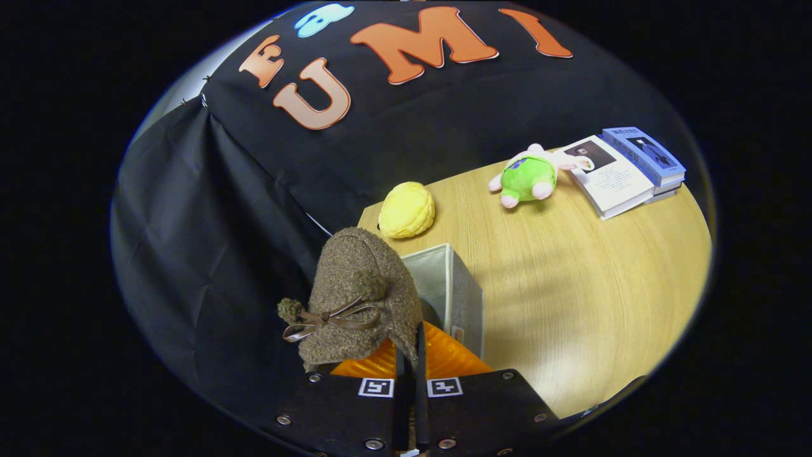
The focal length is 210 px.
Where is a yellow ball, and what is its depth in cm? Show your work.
Position in the image: (407, 210)
Edge pixels: (379, 213), (434, 205)
Apparent size = √((434 - 379)² + (213 - 205)²) = 56 px
Physical size ≈ 13.9 cm
Distance from the camera = focal length × physical size / apparent size = 210 × 13.9 / 56 = 52.1 cm
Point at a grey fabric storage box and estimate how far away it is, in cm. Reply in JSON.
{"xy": [449, 289], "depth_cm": 21.3}
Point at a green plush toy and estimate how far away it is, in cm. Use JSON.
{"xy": [525, 179], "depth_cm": 35.2}
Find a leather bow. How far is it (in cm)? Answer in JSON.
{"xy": [333, 316], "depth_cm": 11.4}
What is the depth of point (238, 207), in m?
0.657
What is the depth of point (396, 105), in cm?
53.2
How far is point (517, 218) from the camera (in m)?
0.418
